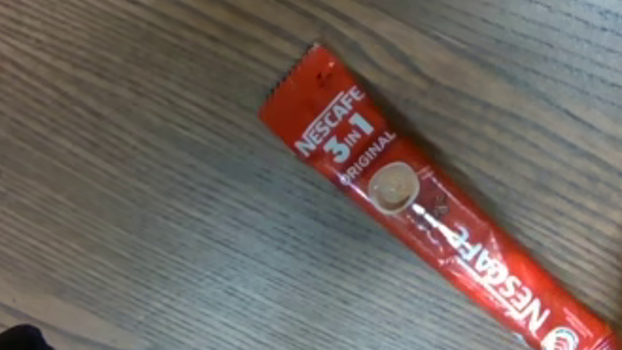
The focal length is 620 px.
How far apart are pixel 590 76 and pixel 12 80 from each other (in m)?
0.21

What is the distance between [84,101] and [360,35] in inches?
4.14

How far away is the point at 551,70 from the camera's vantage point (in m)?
0.20

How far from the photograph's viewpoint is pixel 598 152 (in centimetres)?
20.3

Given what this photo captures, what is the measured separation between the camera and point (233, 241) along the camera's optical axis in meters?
0.24

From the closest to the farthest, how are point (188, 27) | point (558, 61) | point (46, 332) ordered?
point (558, 61), point (188, 27), point (46, 332)

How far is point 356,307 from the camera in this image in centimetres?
24.0

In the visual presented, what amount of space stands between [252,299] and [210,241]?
0.03 meters

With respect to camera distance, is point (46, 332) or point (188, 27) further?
point (46, 332)

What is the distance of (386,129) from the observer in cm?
20.7

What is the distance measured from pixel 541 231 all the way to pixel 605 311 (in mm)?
41

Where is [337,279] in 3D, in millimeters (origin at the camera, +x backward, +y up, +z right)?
(-238, -40, 11)

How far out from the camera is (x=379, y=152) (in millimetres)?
207

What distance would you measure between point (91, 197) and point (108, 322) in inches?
2.16

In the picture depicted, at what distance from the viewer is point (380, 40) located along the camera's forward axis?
205 mm

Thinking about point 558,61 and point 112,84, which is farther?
point 112,84

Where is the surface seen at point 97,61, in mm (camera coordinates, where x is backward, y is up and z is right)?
(-227, 41, -76)

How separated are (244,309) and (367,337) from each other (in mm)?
50

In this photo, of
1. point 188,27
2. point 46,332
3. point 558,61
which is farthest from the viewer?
point 46,332

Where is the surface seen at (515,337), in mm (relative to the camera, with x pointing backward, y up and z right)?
(-231, -62, 78)

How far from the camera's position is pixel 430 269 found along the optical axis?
229 mm

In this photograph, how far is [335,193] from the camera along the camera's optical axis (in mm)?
226
